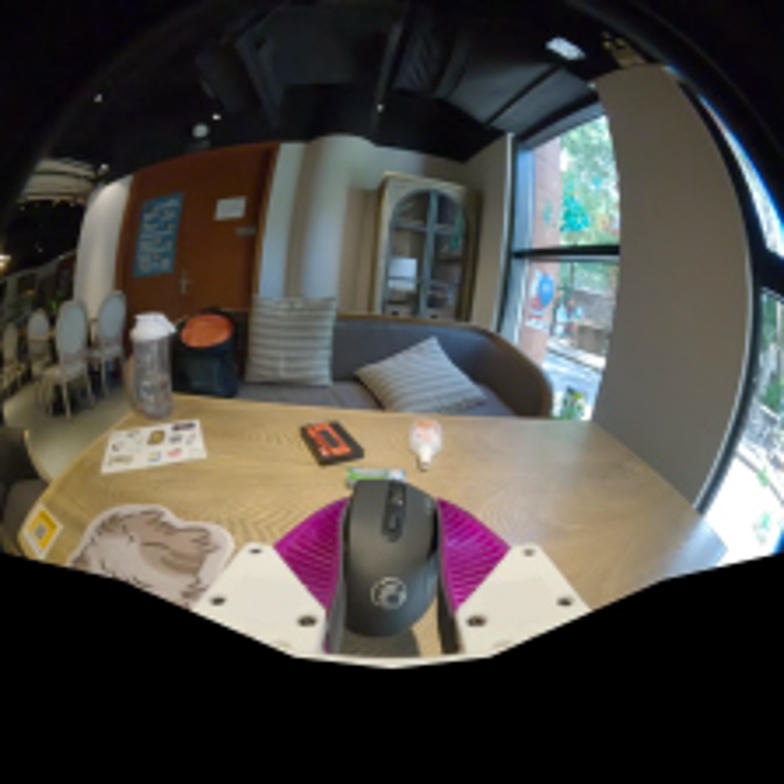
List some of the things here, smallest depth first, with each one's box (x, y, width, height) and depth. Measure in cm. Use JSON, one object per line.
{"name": "clear plastic bottle", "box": [130, 312, 45, 108], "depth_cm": 45.1}
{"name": "white sticker sheet", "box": [102, 420, 104, 52], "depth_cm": 45.1}
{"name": "orange black cassette tape", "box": [301, 420, 63, 46], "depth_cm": 51.8}
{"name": "black backpack", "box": [172, 308, 66, 91], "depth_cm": 114.0}
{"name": "striped pillow", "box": [357, 336, 129, 77], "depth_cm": 134.6}
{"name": "striped pillow", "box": [245, 298, 91, 87], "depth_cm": 137.8}
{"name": "gray sofa", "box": [238, 315, 315, 101], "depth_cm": 138.9}
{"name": "wooden glass cabinet", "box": [371, 175, 105, 147], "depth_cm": 232.6}

